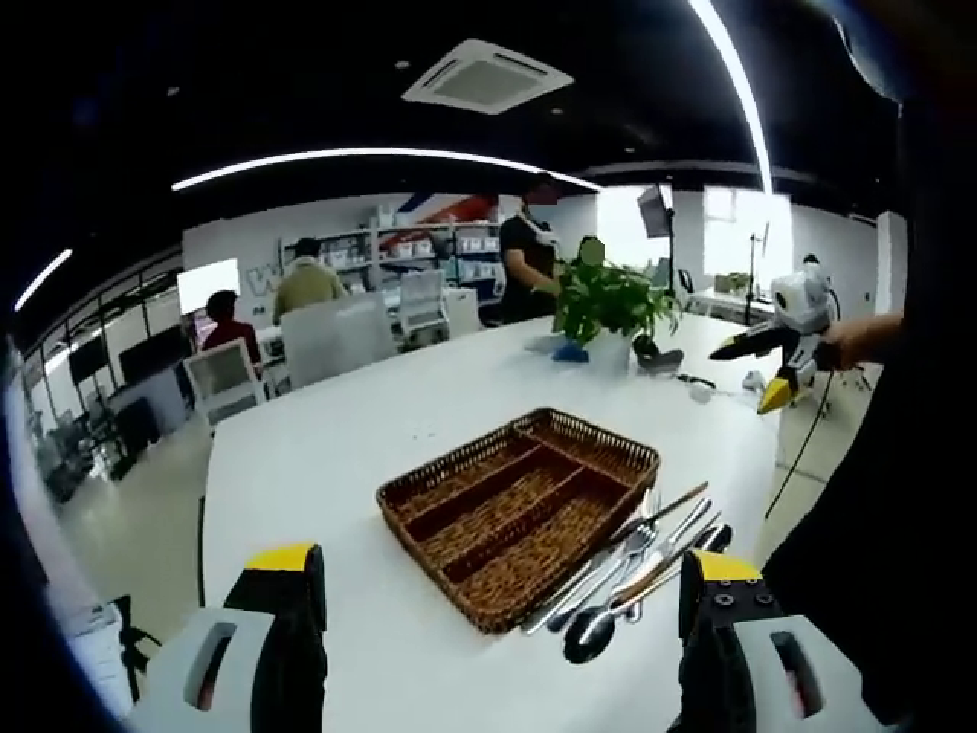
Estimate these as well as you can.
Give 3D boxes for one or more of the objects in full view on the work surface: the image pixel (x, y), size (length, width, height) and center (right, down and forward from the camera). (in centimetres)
1. brown wicker tray: [503, 519]; [37.3, 27.8, 4.9]; [5.4, 17.1, 42.5] cm

